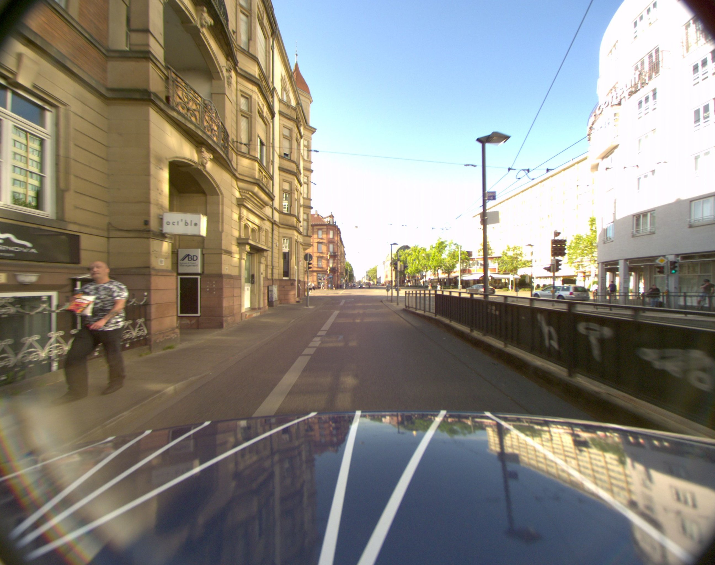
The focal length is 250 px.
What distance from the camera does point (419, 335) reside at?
800cm

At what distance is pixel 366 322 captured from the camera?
426 inches

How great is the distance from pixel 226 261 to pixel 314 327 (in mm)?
3955

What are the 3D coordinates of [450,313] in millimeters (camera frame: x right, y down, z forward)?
(2630, 817, 7212)

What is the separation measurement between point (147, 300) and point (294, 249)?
1313 centimetres

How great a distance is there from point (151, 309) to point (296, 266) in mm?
14433

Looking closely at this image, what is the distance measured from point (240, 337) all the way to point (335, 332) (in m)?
3.03

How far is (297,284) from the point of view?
19.8m

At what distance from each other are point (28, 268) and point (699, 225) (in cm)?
2767

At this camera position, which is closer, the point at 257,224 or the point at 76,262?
the point at 76,262

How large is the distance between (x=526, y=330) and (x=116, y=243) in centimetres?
807

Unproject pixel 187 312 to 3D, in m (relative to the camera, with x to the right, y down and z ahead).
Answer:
(-5.69, 0.88, 8.32)

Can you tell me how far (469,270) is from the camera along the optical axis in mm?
63970

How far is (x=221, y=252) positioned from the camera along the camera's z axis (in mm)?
8530

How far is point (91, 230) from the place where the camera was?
520 cm

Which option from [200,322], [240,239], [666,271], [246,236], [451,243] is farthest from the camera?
[451,243]

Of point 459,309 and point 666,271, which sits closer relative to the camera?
point 459,309

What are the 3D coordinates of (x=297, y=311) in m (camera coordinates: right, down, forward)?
(-3.55, 1.54, 14.55)

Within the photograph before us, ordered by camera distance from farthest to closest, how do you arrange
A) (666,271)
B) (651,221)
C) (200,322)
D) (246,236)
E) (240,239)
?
(651,221) > (666,271) > (246,236) > (240,239) > (200,322)

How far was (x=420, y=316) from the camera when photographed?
1100 cm

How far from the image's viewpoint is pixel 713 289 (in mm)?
14496

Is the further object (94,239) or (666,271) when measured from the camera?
(666,271)

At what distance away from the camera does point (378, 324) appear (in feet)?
34.3
